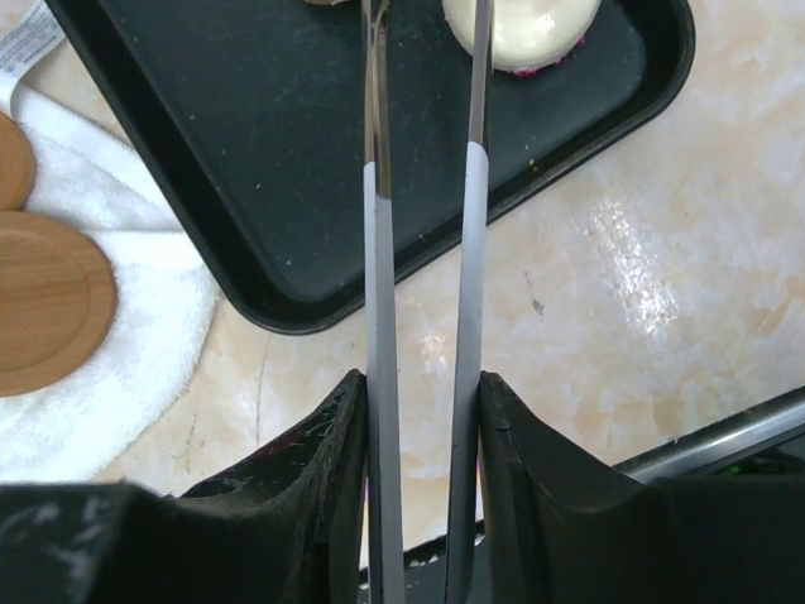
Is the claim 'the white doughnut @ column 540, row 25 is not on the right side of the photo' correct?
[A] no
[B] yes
[A]
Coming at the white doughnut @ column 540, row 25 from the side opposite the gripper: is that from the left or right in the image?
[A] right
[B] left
[A]
